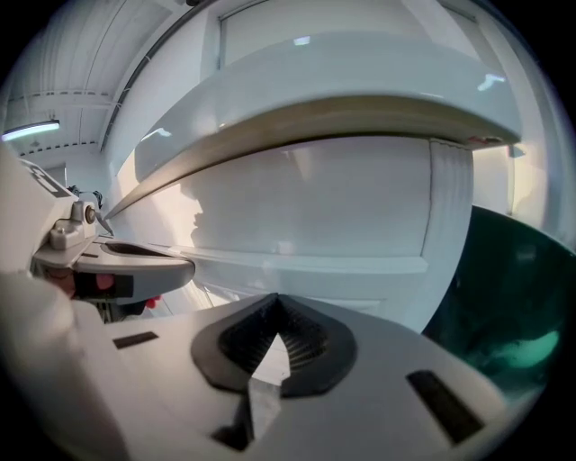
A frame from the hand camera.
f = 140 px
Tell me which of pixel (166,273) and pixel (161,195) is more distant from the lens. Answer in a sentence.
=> Pixel (161,195) sits farther back.
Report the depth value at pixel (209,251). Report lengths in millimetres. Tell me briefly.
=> 131 millimetres or so.
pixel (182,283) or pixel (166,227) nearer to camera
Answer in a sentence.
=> Pixel (182,283) is closer.
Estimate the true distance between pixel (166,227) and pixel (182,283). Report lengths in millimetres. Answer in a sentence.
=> They're about 93 millimetres apart.
